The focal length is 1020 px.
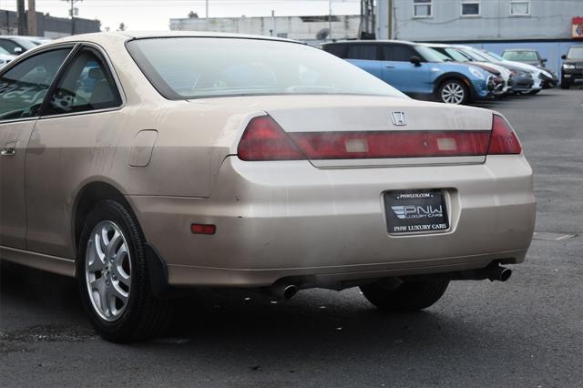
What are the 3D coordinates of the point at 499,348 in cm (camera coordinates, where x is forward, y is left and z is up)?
(475, -97, -72)

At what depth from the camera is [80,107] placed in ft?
17.3

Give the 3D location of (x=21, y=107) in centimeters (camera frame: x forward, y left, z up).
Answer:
(584, 154, 49)

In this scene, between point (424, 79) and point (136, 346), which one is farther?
point (424, 79)

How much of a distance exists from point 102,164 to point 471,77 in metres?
20.3

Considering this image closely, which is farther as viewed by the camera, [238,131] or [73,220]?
[73,220]

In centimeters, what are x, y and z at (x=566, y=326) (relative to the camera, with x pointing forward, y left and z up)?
(517, -139, -67)

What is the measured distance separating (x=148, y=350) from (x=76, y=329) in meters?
0.62

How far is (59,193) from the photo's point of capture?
5125mm

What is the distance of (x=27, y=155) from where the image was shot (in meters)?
5.44

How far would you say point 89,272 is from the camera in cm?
497

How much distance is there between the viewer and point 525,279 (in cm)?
643

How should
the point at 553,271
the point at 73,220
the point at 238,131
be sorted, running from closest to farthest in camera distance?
the point at 238,131 → the point at 73,220 → the point at 553,271

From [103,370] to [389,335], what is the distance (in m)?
1.45

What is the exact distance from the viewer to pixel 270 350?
4.73 m

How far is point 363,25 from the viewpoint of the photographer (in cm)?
5244

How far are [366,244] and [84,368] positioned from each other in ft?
4.35

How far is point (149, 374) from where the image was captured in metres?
4.29

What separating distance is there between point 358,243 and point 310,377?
59cm

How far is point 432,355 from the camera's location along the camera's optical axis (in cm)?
461

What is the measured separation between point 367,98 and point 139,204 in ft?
3.85

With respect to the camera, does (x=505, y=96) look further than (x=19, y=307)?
Yes

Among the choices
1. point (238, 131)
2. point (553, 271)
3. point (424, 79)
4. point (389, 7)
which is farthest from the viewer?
point (389, 7)
